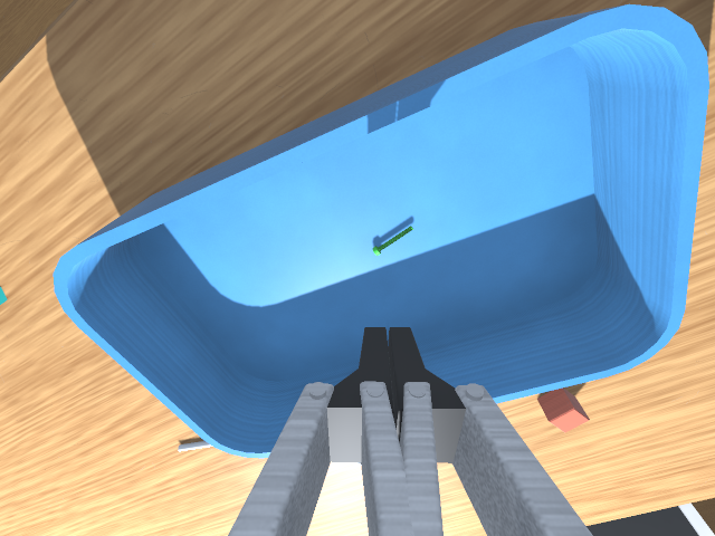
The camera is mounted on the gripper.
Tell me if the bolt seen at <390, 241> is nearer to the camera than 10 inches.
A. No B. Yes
B. Yes

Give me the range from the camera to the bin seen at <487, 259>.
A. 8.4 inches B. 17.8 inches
A. 8.4 inches

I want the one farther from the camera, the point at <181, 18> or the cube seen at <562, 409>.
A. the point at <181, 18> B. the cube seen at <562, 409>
B. the cube seen at <562, 409>

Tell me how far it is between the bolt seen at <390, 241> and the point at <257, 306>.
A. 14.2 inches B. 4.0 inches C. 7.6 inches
B. 4.0 inches

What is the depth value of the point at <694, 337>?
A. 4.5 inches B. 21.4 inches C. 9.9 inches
C. 9.9 inches

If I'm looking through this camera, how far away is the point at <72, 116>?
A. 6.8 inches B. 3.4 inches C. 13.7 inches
A. 6.8 inches

